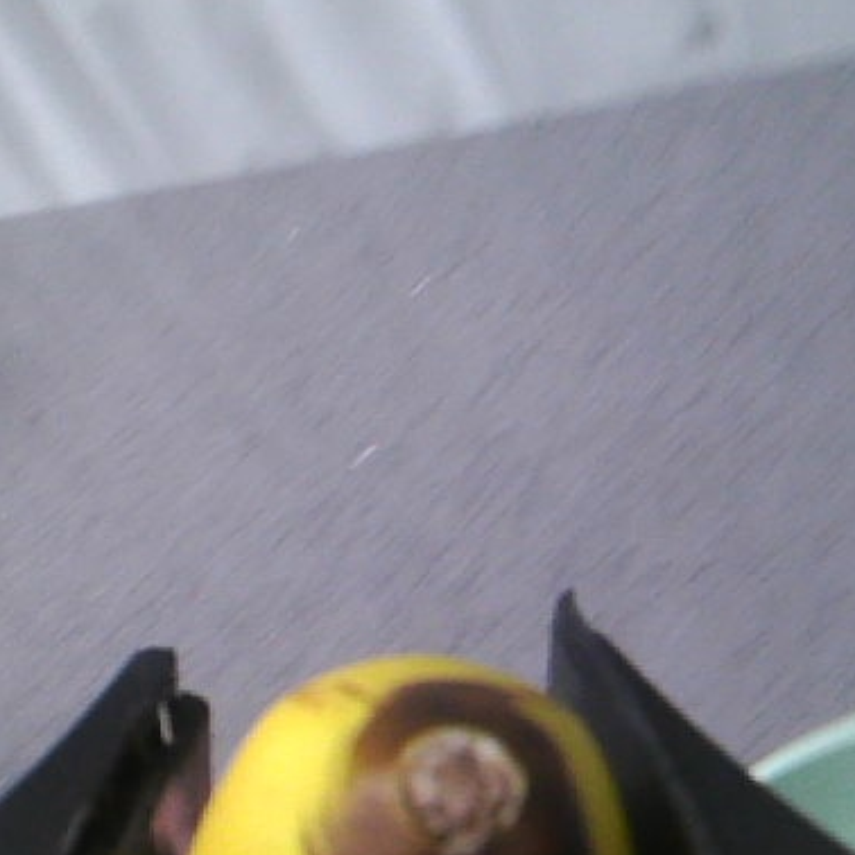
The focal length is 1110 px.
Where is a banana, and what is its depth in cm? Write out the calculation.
Pixel: (415, 831)
Edges: (200, 823), (625, 823)
Size in the image = 625 − 200 = 425 px
Actual size ≈ 3.0 cm
Depth = focal length × actual size ÷ size in the image = 1110 × 3.0 ÷ 425 = 7.8 cm
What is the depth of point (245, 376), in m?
0.625
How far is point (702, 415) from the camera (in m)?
0.441
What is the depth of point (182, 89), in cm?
76.0
